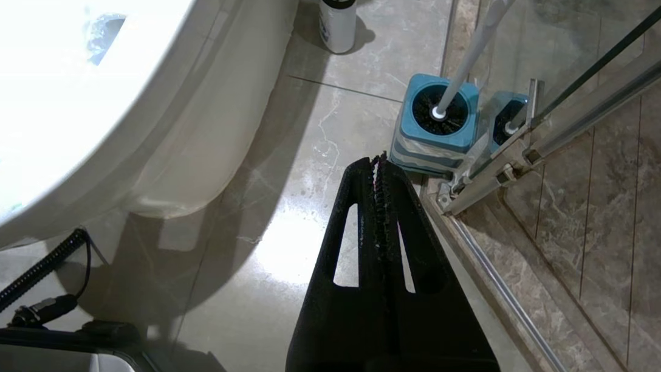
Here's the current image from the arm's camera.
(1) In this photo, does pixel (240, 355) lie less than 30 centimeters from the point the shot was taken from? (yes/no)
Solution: No
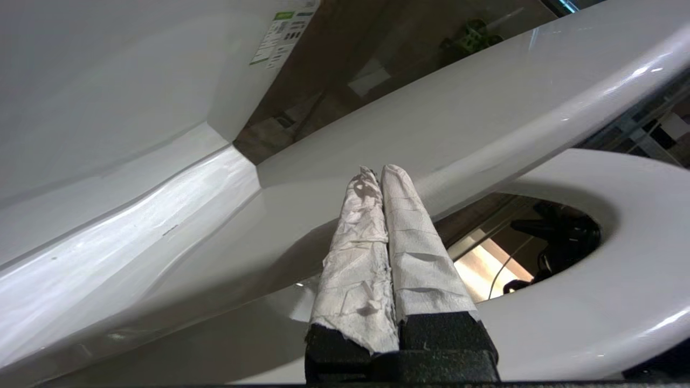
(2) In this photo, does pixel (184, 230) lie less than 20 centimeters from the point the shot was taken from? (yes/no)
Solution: No
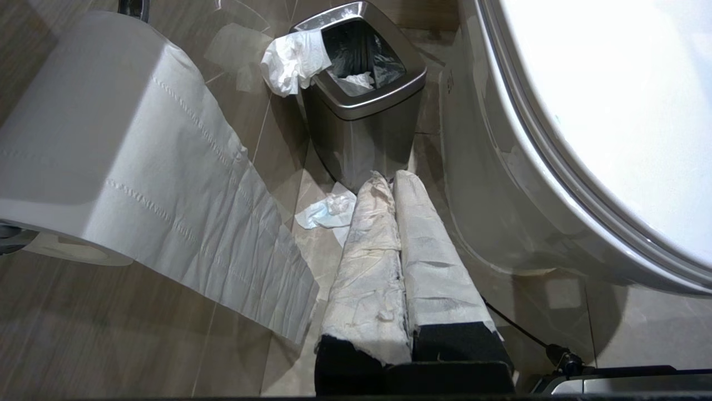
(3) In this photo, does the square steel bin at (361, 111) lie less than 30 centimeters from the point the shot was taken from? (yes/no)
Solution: No
